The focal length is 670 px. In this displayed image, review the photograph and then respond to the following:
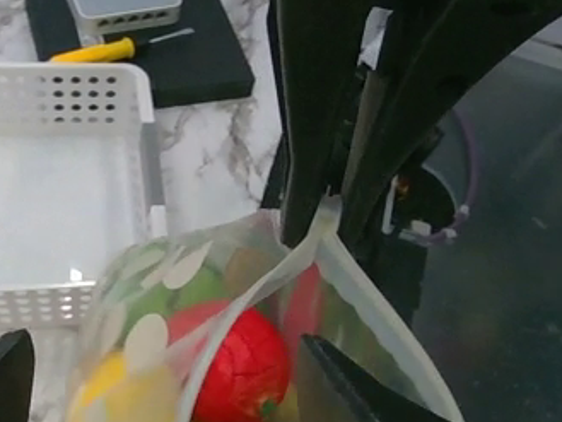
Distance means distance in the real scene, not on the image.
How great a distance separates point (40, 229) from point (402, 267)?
32.0 centimetres

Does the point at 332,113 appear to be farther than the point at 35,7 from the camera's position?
No

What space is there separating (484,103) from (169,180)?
368 mm

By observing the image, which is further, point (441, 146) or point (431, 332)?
point (441, 146)

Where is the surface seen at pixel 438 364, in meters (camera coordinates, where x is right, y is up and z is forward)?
(0.129, -0.129, 0.568)

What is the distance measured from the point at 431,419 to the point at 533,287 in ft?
1.91

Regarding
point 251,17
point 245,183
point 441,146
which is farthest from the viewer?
point 251,17

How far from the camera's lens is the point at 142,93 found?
0.55 meters

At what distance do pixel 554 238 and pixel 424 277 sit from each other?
0.15 meters

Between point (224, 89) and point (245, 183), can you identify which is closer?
point (245, 183)

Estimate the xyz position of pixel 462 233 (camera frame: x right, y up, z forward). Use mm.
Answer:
(168, -22, 656)

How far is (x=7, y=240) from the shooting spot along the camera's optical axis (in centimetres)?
53.1

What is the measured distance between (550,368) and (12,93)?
51.4 cm

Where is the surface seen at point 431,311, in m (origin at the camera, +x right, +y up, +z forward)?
(0.129, -0.089, 0.597)

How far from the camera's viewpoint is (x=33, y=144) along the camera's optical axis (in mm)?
591

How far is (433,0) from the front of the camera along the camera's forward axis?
148mm

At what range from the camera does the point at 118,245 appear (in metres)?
0.55

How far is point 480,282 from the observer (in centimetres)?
62.8

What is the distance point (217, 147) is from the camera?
0.64 m

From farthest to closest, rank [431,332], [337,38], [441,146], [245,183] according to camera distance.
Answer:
[441,146] > [245,183] > [431,332] > [337,38]

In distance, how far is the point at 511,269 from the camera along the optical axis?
0.65 m

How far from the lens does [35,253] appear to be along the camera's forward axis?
0.53 meters

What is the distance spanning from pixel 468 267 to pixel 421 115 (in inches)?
19.08
